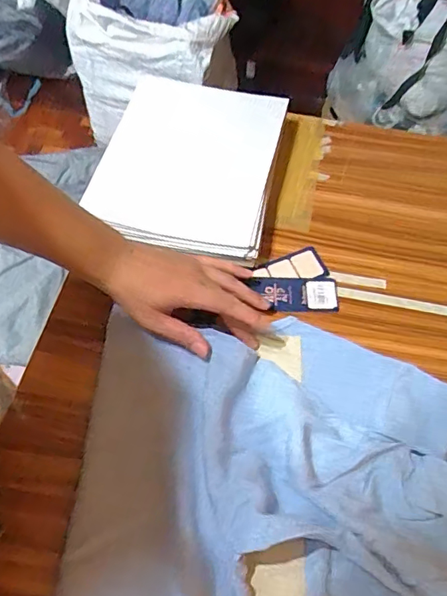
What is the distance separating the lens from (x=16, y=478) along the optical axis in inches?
18.78

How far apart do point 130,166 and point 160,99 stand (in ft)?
0.941

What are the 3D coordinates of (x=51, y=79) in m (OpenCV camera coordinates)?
(-0.613, -0.781, 1.820)

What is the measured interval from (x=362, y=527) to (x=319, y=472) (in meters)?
0.057

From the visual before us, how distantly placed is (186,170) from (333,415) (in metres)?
1.129

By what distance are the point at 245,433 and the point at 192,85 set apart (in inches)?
38.52

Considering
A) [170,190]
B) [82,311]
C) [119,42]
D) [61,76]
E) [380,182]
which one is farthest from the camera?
[61,76]

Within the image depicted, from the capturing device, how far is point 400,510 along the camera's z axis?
17.49 inches

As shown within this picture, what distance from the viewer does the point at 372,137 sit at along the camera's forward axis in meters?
0.707

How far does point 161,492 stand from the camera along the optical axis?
45.6cm

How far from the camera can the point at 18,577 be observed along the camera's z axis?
436 mm

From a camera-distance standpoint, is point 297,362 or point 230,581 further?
point 297,362

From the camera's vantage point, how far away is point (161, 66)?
1.245 m

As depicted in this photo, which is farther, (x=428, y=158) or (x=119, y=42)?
(x=119, y=42)

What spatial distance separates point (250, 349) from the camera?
0.532 meters

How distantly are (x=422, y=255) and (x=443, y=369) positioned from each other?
0.150m

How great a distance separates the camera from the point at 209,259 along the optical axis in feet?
1.825

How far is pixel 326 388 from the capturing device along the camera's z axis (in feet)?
1.690

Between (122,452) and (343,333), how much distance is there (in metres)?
0.262

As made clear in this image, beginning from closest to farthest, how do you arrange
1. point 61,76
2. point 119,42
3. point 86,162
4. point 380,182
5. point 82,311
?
point 82,311, point 380,182, point 86,162, point 119,42, point 61,76

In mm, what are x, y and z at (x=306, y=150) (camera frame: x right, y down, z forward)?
(112, -199, 682)

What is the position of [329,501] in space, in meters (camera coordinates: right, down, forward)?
(0.091, 0.175, 0.439)

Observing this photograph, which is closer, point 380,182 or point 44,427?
point 44,427
